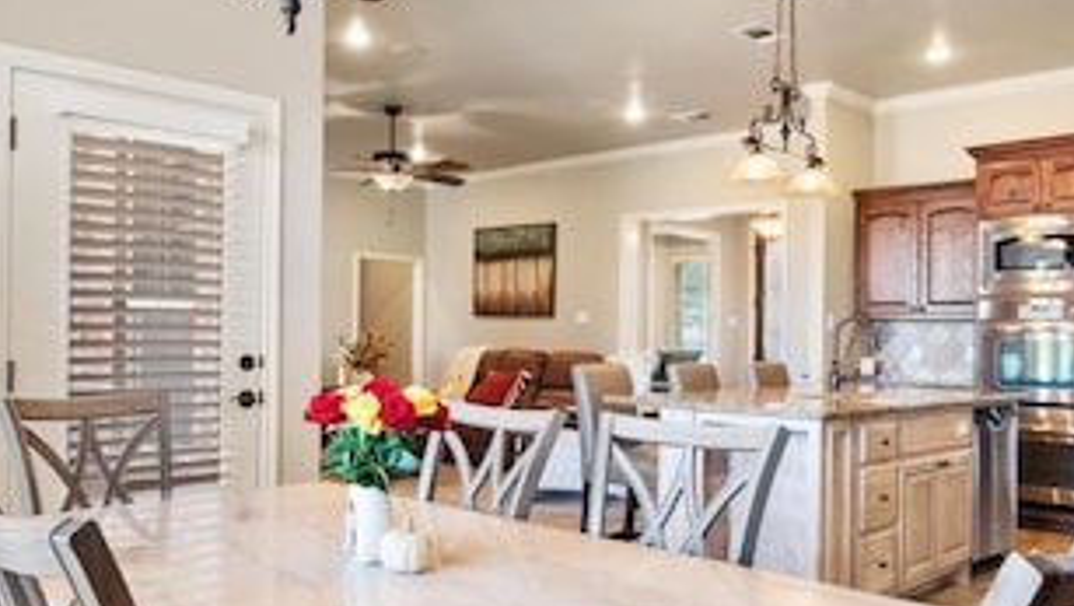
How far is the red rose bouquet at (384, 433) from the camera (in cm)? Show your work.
Edges: (304, 417), (446, 417)
True size ≈ 25.2 cm
Apparent size = 446 - 304 = 142 px
Focal length ≈ 950 px
Depth = focal length · true size / apparent size = 950 · 25.2 / 142 = 168.6 cm
